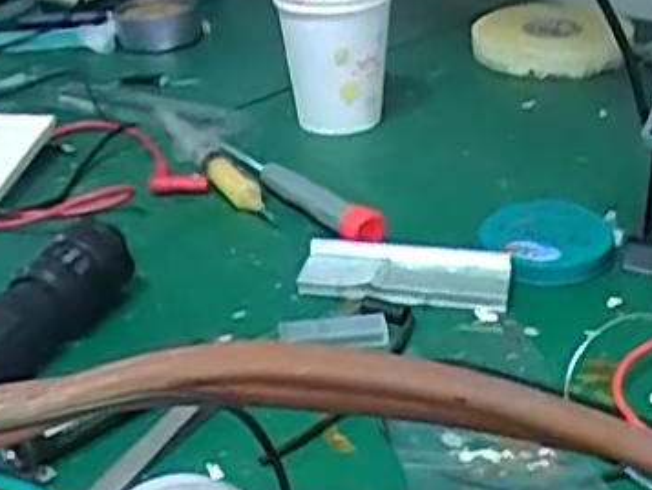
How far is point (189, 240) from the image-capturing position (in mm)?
575

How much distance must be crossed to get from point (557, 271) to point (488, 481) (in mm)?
152

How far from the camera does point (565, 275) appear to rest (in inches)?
20.00

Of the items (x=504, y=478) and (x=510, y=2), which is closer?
(x=504, y=478)

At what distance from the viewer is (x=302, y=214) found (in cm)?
56.5

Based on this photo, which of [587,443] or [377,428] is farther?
[377,428]

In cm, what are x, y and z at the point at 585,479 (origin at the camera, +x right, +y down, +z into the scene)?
(9.2, 8.3, 38.2)

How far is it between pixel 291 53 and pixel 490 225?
20.6 centimetres

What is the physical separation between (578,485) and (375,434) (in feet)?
0.249

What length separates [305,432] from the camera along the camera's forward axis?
408mm

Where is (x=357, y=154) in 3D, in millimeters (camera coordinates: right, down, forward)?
(20, -58, 693)

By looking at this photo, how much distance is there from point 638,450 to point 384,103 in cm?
41.4

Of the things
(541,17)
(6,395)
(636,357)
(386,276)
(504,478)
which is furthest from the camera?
(541,17)

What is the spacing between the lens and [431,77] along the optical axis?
768 mm

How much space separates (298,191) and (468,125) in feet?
0.483

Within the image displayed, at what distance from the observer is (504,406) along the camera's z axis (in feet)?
1.004

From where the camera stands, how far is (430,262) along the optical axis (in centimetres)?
51.2

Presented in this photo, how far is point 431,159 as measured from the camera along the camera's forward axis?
0.642m

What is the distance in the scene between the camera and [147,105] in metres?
0.710

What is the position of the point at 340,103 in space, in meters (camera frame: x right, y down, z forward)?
(0.009, -0.089, 0.671)

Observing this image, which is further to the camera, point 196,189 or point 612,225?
point 196,189

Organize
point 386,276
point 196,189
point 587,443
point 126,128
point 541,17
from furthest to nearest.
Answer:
point 541,17 > point 126,128 > point 196,189 > point 386,276 > point 587,443

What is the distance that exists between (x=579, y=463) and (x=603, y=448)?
79mm
